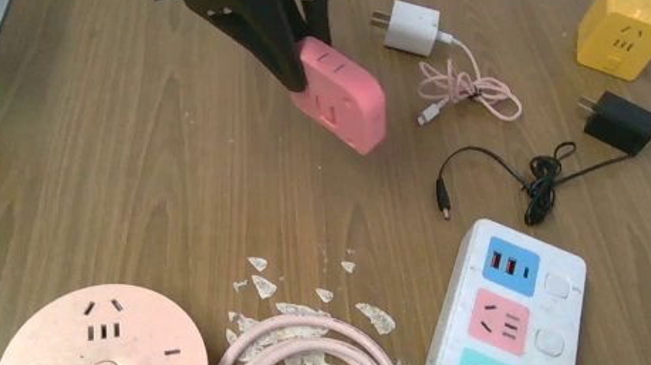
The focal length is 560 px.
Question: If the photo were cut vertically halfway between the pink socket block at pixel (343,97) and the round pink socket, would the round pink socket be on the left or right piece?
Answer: left

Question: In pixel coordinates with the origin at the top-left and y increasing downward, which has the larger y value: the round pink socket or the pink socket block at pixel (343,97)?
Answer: the round pink socket

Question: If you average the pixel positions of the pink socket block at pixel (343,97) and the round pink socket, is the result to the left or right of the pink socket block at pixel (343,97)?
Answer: left

